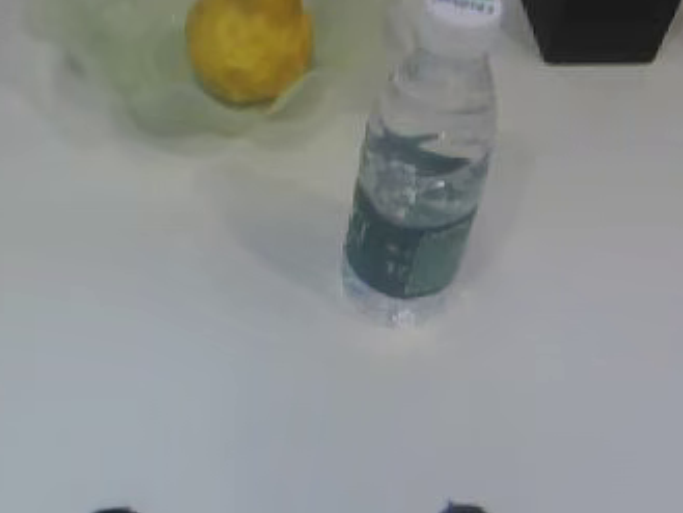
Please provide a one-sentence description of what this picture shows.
A clear plastic bottle with a green label stands on a white surface, with a round yellow item in a pale green translucent holder and part of a black object near the top edge.

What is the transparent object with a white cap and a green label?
A plastic water bottle

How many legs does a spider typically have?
Eight legs

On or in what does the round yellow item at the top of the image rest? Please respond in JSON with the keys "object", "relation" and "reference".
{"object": "round yellow item", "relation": "in", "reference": "pale green translucent bowl-like item"}

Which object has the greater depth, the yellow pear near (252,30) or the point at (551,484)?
The yellow pear near (252,30).

